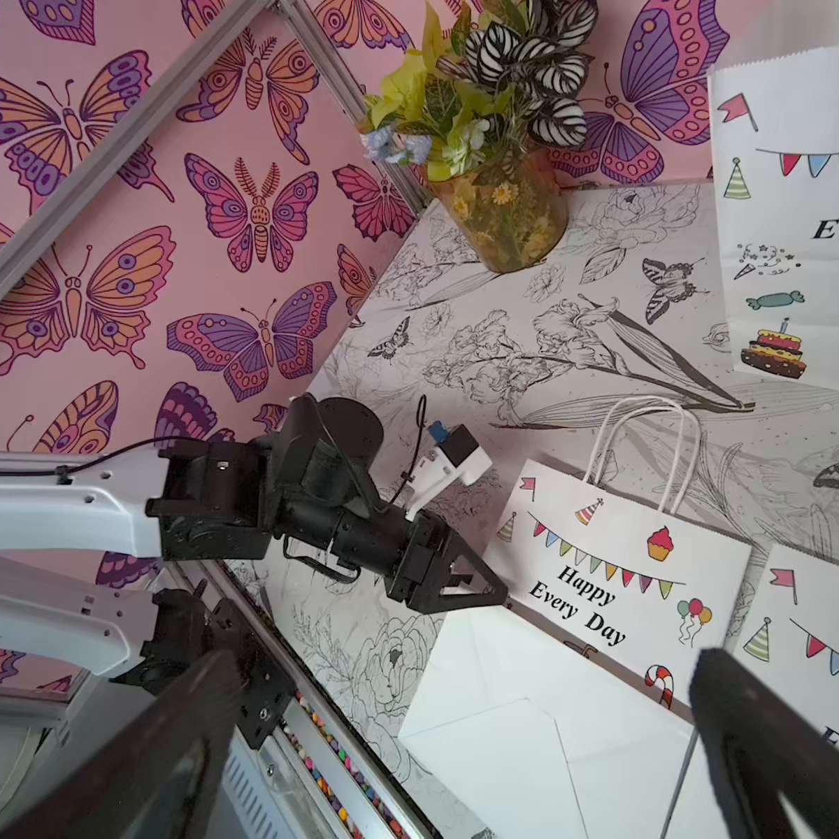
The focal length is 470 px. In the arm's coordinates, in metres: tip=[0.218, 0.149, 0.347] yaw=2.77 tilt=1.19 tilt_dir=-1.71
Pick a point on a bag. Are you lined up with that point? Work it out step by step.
Bag: at (634, 578)
Spot straight below the gripper: (707, 770)
Error right in the image ≈ -0.021 m
Error up in the image ≈ 0.126 m
Image right, in the arm's axes = (cos(yaw), sin(yaw)) = (cos(2.77), sin(2.77)) = (-0.932, 0.363)
Image up, in the arm's axes = (-sin(yaw), cos(yaw)) = (-0.363, -0.932)
Move = error right · image right + error up · image up = -0.021 · (-0.932, 0.363) + 0.126 · (-0.363, -0.932) = (-0.026, -0.125) m
Target = tip + move = (0.218, 0.149) + (-0.026, -0.125) = (0.192, 0.024) m
Distance to move = √((-0.026)² + (-0.125)²) = 0.128 m
Lined up (within 0.02 m)? 0.128 ≥ 0.02, so no
